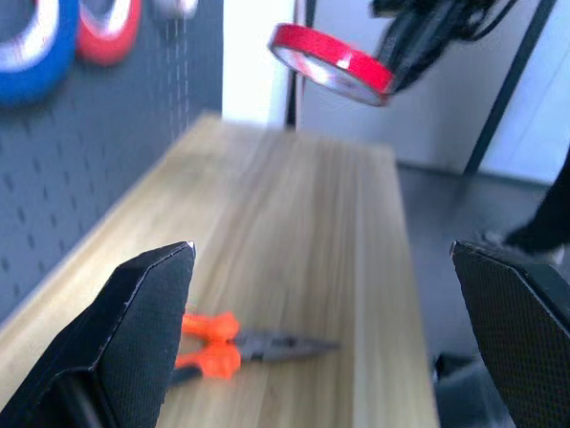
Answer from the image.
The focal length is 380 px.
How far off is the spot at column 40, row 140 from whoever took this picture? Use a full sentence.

The range from the camera to the spot at column 40, row 140 is 0.261 metres.

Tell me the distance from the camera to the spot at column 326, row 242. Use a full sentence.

Along the camera's viewing axis, the spot at column 326, row 242 is 0.356 metres out.

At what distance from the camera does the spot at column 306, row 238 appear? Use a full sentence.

From the lens, the spot at column 306, row 238 is about 0.357 metres away.

